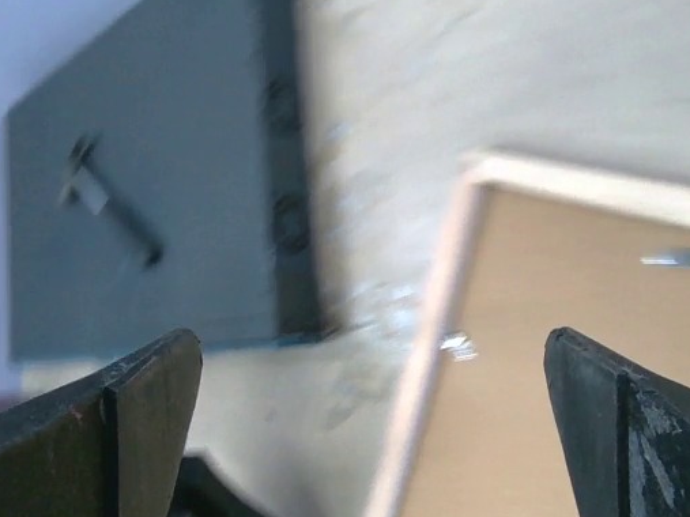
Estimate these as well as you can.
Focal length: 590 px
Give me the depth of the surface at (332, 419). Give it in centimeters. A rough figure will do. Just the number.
39
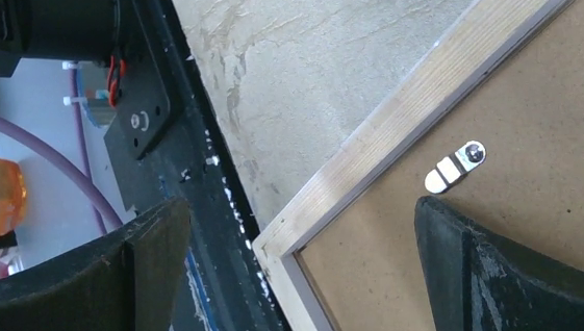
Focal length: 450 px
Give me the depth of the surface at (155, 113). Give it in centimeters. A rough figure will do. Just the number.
29
